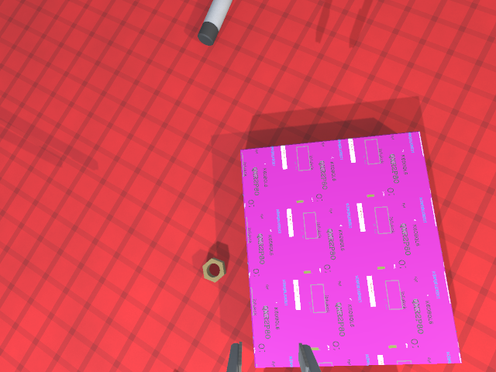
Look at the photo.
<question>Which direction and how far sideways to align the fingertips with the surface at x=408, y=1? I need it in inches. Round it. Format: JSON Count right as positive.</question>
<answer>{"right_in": 5}</answer>
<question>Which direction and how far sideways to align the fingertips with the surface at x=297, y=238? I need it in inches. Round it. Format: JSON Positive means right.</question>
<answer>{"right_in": 1}</answer>
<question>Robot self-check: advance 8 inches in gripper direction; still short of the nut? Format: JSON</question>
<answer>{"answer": false}</answer>
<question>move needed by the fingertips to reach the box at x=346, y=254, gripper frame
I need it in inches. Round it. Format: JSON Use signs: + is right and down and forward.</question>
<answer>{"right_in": 2, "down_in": 0, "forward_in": 4}</answer>
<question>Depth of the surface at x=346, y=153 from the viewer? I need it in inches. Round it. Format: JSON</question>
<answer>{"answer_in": 8}</answer>
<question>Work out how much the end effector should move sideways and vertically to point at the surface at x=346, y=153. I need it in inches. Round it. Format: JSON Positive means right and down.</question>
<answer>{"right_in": 3, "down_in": -3}</answer>
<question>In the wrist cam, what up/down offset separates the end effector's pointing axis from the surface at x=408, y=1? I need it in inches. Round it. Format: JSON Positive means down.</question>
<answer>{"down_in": -9}</answer>
